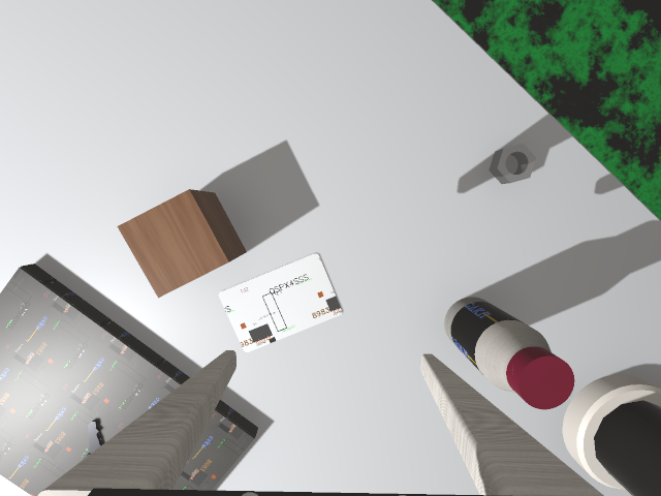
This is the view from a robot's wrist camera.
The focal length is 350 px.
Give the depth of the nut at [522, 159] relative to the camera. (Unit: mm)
264 millimeters
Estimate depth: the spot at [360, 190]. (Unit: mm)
272 millimeters
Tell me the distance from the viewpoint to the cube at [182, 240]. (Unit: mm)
222 millimeters
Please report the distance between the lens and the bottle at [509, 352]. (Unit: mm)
202 millimeters
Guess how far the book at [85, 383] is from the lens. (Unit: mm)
272 millimeters
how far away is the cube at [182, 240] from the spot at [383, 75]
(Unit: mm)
186 millimeters
